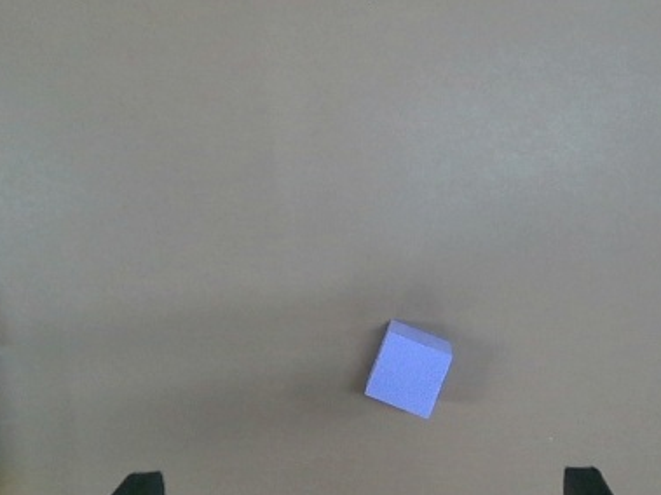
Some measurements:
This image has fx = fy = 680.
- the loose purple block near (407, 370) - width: 2.5 inches
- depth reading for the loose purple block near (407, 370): 23.1 inches
